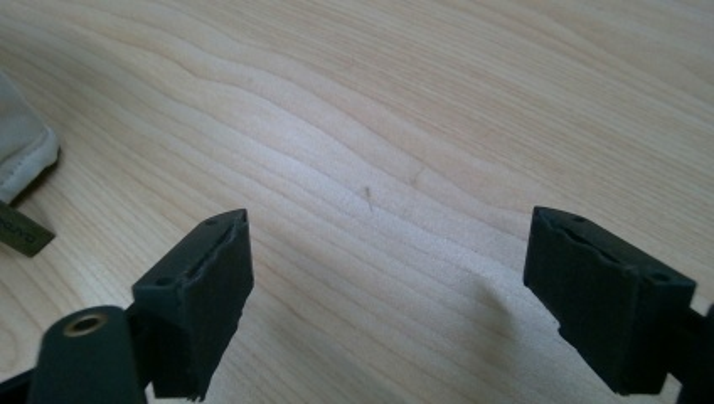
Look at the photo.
Question: How far away from the viewer does the small olive tag at [22, 229] sit? Report lengths in metres.
Answer: It's 0.119 metres away.

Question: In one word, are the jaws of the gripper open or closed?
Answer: Open

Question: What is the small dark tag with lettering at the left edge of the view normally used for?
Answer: A tag of this kind is normally used to display a brand name or label on an item.

Question: What's the depth of the pouch at [22, 164] in this frame? Report lengths in metres.
Answer: Roughly 0.124 metres.

Question: Compute the norm of the vector from the pouch at [22, 164] to the small olive tag at [22, 229]. Report lengths in metres.
Answer: Roughly 0.023 metres in a straight line.

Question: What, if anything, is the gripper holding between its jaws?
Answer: The gripper is not holding anything.

Question: At what distance from the camera does the spot at pixel [367, 165] appear? Report lengths in metres.
Answer: Estimated at 0.136 metres.

